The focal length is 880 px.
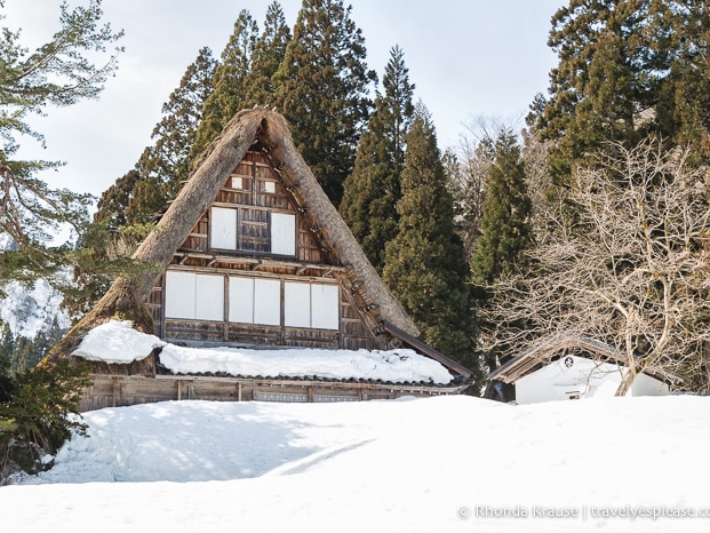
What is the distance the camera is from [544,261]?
65.6ft

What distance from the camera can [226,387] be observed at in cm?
1820

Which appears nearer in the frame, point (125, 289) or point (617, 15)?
point (125, 289)

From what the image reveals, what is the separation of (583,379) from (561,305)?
3.73 meters

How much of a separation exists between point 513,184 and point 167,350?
43.0 feet

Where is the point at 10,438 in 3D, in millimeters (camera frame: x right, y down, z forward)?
(-4709, 2355, 11963)

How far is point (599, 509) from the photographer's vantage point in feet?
24.9

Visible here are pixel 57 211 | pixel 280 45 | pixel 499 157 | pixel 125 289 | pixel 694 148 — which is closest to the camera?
pixel 57 211

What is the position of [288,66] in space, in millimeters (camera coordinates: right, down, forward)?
(-2261, -6800, 29964)

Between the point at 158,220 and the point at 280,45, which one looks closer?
the point at 158,220

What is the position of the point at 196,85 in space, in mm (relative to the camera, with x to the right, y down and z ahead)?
(-6031, -6878, 33302)

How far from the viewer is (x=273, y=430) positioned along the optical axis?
1427 centimetres

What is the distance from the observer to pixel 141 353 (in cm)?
1668

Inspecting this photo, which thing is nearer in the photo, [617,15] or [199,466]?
[199,466]

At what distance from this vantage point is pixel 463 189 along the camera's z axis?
32.8 meters

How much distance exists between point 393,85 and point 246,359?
46.8ft

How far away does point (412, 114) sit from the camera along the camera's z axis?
29.0 m

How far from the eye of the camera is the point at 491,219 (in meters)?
25.9

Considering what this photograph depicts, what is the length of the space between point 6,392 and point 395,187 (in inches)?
666

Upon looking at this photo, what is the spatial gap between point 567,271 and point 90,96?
8.61 metres

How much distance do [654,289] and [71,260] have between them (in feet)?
36.9

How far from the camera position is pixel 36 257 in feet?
38.9

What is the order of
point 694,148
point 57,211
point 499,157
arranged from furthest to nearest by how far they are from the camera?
point 499,157 → point 694,148 → point 57,211
